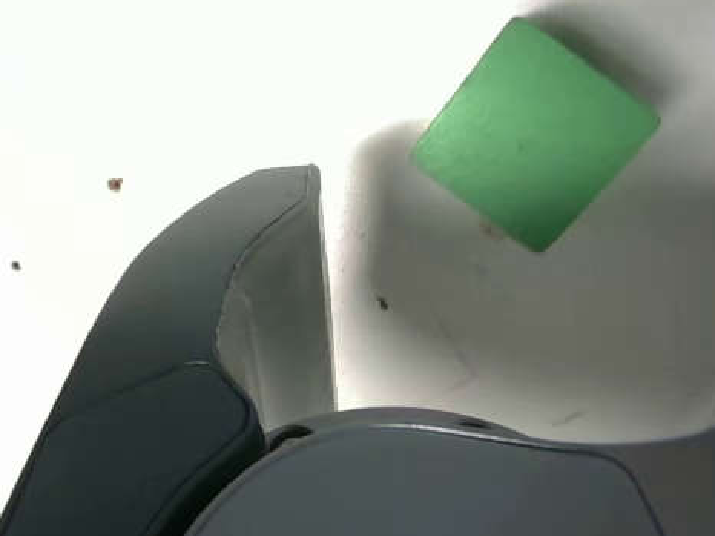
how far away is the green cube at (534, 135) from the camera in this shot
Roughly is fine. 14 cm.
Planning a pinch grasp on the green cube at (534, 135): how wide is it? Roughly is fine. 4 cm.
